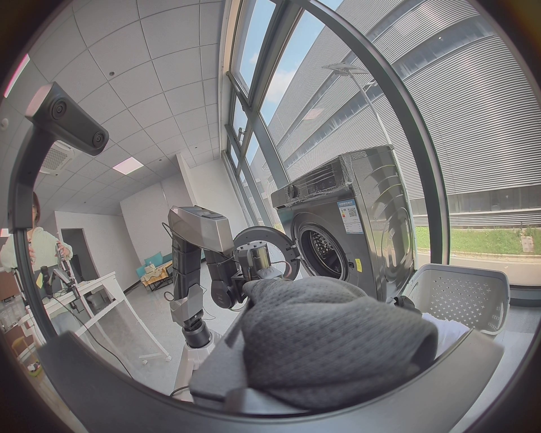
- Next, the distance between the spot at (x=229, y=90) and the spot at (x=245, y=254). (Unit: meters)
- about 2.987 m
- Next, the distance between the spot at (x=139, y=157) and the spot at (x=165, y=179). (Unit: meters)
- about 1.774 m
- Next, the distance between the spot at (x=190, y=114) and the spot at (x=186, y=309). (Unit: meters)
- about 3.204 m
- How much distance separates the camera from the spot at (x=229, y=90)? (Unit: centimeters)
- about 205.0 cm
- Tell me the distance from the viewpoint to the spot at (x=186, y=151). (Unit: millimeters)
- about 3408 mm
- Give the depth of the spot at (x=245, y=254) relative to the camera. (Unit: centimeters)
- about 24.0 cm
